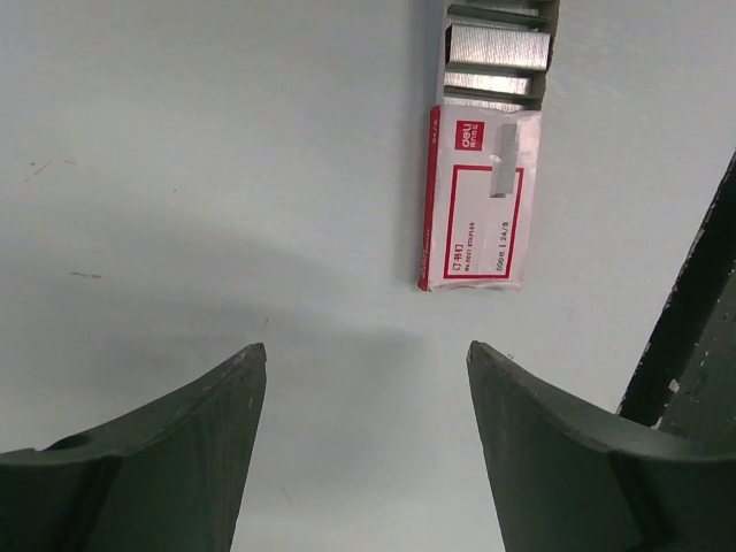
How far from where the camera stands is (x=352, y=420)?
0.193 meters

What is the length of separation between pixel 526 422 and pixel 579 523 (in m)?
0.025

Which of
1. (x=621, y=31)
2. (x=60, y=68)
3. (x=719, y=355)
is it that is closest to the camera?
(x=60, y=68)

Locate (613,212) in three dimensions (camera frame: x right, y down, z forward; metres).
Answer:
(0.099, -0.028, 0.183)

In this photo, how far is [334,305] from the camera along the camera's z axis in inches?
6.89

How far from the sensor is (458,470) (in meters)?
0.211

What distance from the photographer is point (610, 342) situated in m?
0.203

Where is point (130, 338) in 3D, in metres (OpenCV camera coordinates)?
(-0.089, 0.022, 0.165)

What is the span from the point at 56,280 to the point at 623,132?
21.6 cm

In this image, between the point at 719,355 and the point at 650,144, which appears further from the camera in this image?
the point at 719,355

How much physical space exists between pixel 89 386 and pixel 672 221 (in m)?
0.244

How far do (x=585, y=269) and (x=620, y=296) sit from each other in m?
0.023

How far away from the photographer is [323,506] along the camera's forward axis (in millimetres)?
205

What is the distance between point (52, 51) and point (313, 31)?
7.9cm

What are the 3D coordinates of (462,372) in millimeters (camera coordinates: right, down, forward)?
(39, 40, 194)

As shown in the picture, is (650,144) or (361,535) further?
(361,535)

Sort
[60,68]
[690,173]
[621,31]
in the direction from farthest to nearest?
[690,173], [621,31], [60,68]

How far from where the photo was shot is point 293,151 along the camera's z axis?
155mm

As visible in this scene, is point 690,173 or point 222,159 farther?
point 690,173

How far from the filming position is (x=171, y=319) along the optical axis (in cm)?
16.5

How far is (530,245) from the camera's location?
7.11 inches

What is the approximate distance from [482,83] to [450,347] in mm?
103

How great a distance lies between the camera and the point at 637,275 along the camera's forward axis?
0.194 m
